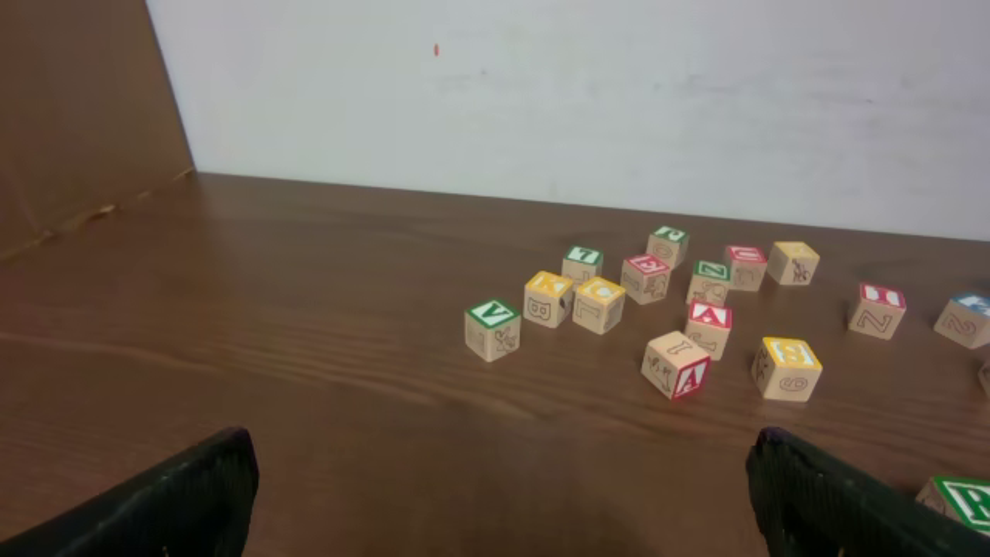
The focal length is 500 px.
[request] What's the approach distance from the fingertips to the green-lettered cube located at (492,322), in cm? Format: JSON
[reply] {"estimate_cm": 23.6}
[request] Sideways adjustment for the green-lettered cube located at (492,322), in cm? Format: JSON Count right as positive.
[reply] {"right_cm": -0.4}
